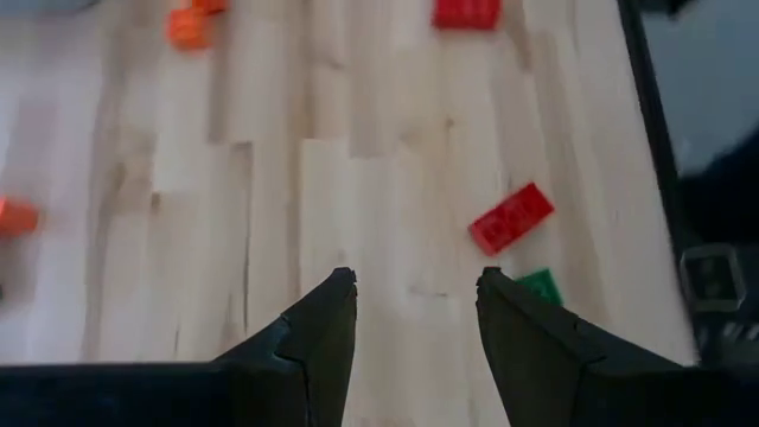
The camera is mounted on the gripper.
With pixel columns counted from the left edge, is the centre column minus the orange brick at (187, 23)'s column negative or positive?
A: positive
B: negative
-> A
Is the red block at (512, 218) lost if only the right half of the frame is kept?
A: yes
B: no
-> B
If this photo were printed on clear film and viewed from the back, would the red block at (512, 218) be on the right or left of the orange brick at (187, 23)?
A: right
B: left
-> B
